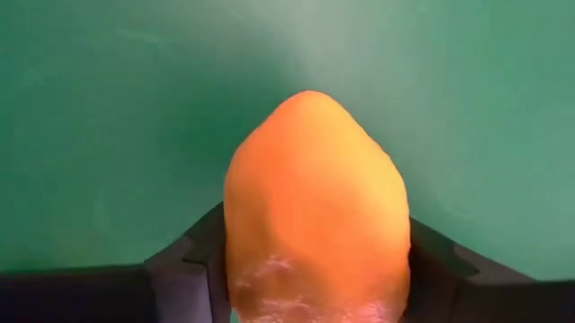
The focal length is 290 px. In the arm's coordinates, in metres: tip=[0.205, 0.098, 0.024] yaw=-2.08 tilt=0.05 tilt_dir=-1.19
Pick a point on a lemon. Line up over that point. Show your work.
Lemon: at (314, 242)
Going straight down, the gripper lands at: (317, 212)
Error right in the image ≈ -0.007 m
Error up in the image ≈ 0.012 m (as if seen from straight overhead; perspective puts the point's pixel below the landing spot)
Image right, in the arm's axes = (cos(yaw), sin(yaw)) = (cos(-2.08), sin(-2.08)) = (-0.487, -0.873)
Image up, in the arm's axes = (-sin(yaw), cos(yaw)) = (0.873, -0.487)
Move = error right * image right + error up * image up = -0.007 * (-0.487, -0.873) + 0.012 * (0.873, -0.487) = (0.014, 0.000) m
New position = tip + move = (0.205, 0.098) + (0.014, 0.000) = (0.219, 0.098) m
Distance to move = sqrt(0.014^2 + 0.000^2) = 0.014 m
Lined up before moving (within 0.02 m)? 0.014 < 0.02, so yes
